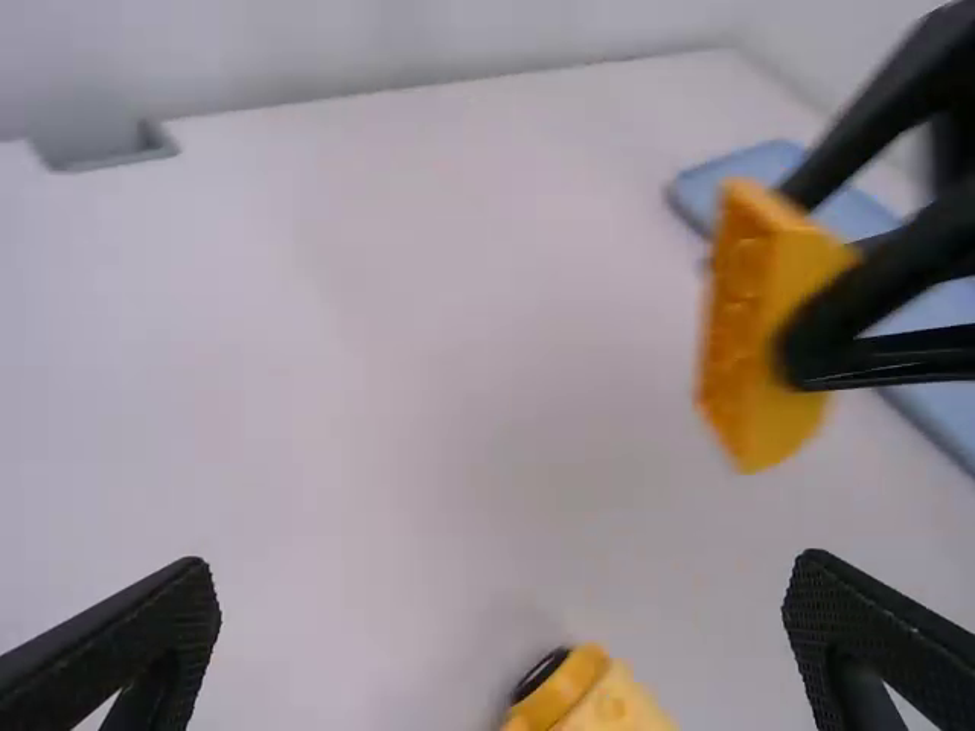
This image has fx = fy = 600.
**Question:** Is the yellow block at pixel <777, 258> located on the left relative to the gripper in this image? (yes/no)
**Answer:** No

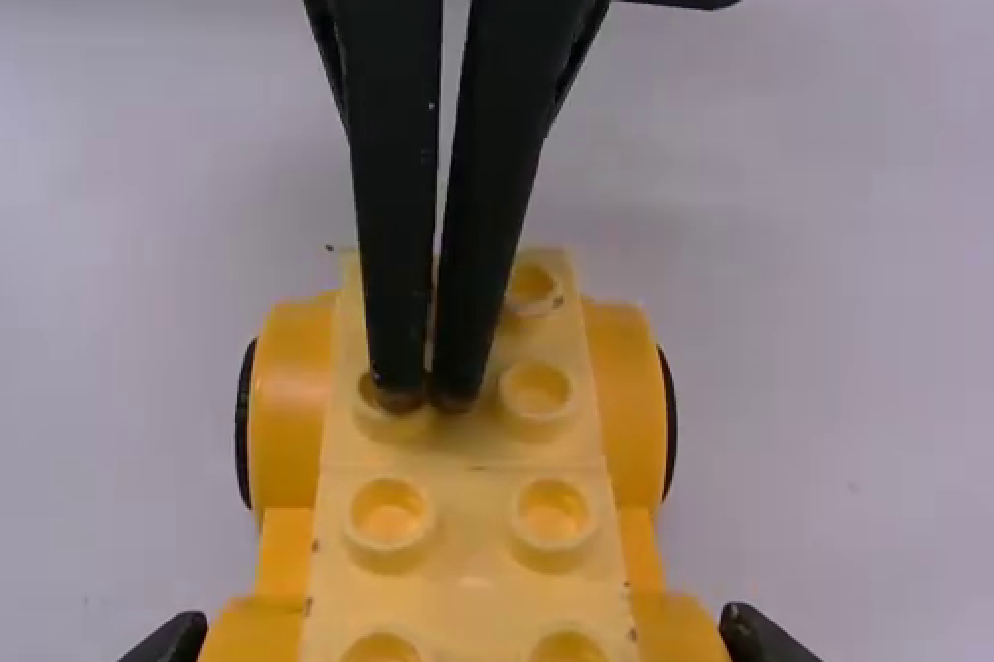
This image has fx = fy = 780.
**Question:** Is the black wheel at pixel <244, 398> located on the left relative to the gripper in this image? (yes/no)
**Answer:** Yes

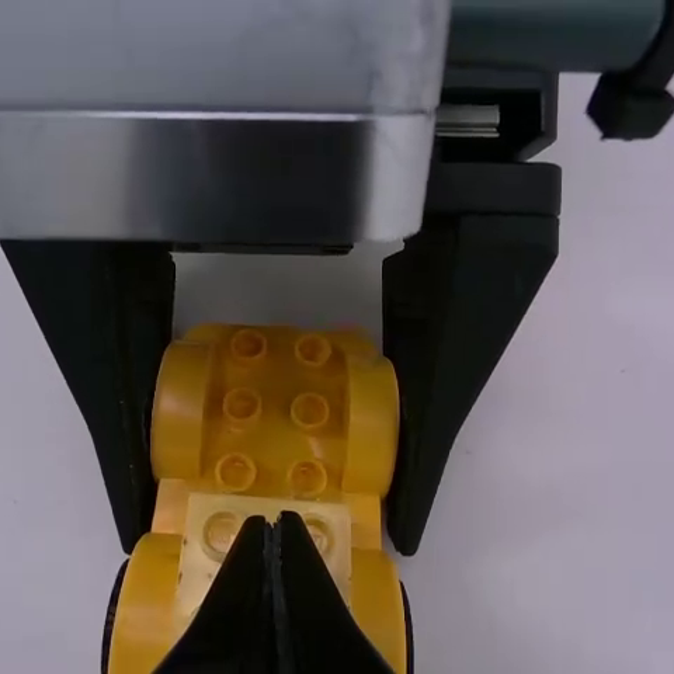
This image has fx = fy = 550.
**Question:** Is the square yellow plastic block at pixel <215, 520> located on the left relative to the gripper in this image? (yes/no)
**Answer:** Yes

